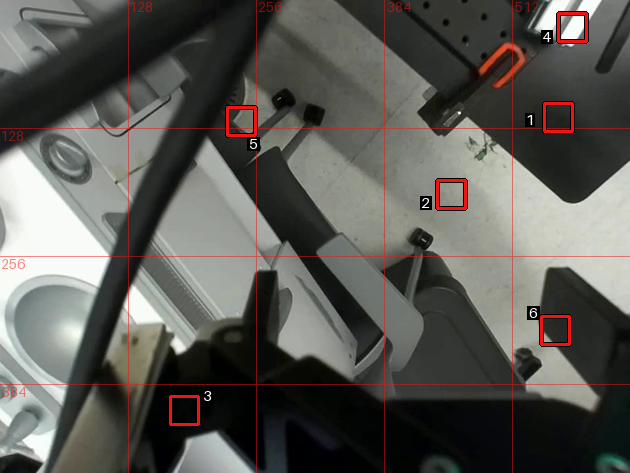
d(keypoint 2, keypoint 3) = 1315mm
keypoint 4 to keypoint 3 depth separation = 321mm
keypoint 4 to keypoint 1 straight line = 101mm
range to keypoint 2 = 1352mm
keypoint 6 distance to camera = 151mm
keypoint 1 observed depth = 510mm
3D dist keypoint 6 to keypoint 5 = 1295mm
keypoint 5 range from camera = 1365mm
